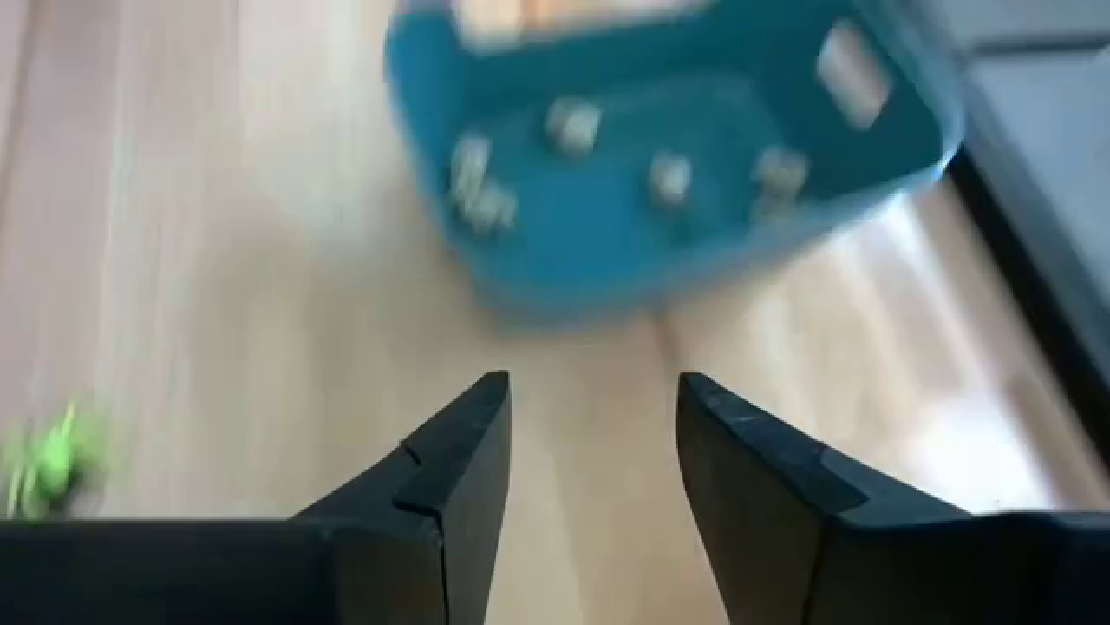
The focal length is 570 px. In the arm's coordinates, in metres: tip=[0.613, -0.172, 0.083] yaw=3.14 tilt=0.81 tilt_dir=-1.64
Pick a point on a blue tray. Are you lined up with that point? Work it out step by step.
Blue tray: at (668, 157)
Where the gripper would land, going straight down: (567, 468)
Error right in the image ≈ 0.040 m
Error up in the image ≈ 0.117 m
Image right, in the arm's axes = (cos(yaw), sin(yaw)) = (cos(3.14), sin(3.14)) = (-1.000, 0.002)
Image up, in the arm's axes = (-sin(yaw), cos(yaw)) = (-0.002, -1.000)
Move = error right · image right + error up · image up = 0.040 · (-1.000, 0.002) + 0.117 · (-0.002, -1.000) = (-0.040, -0.117) m
New position = tip + move = (0.613, -0.172) + (-0.040, -0.117) = (0.573, -0.289) m
Length of the move = √((-0.040)² + (-0.117)²) = 0.124 m
Lined up (within 0.02 m)? 0.124 ≥ 0.02, so no
